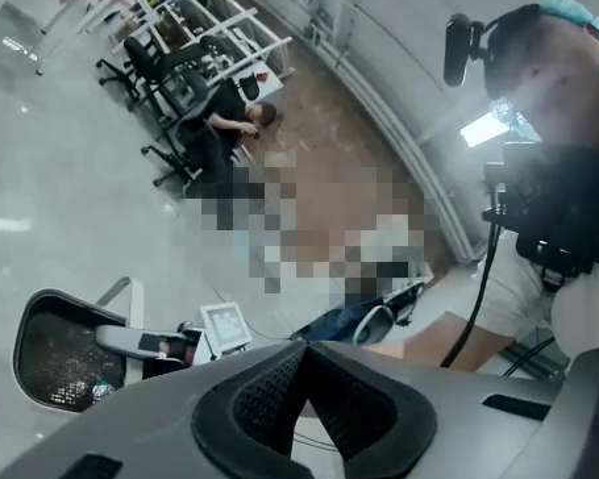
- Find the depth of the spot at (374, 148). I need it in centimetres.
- About 254.8 cm from the camera.
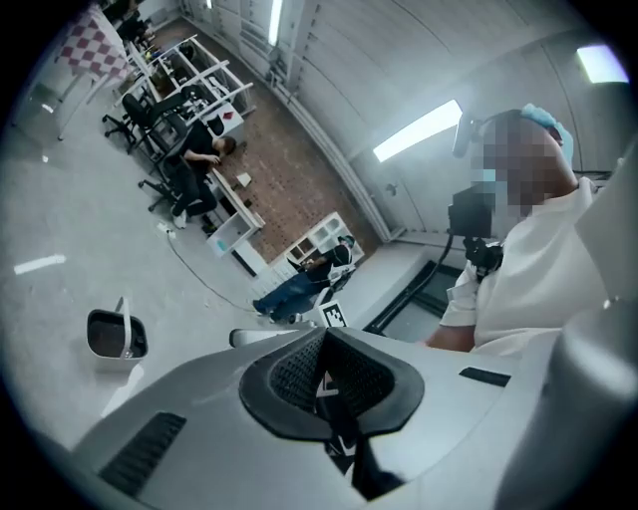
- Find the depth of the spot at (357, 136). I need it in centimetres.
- About 208.5 cm from the camera.
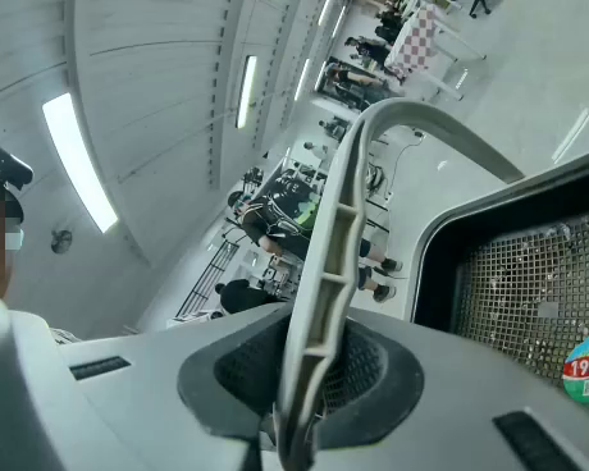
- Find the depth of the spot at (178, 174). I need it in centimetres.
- About 260.9 cm from the camera.
